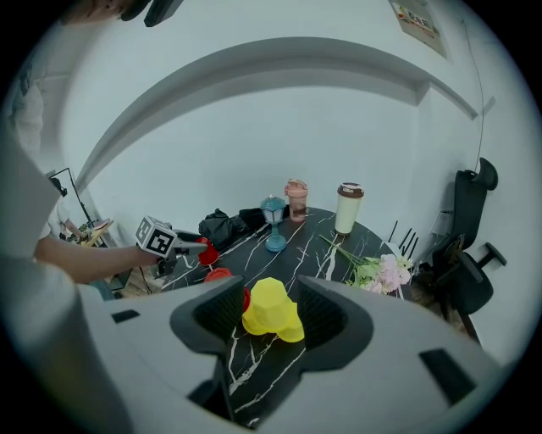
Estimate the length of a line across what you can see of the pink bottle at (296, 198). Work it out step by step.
Physical span ≈ 18.5 cm
Edges: (296, 180), (296, 221)
Span in the image = 221 - 180 = 41 px
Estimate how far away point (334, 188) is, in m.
0.655
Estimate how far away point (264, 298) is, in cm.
14.8
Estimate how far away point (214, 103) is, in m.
0.491
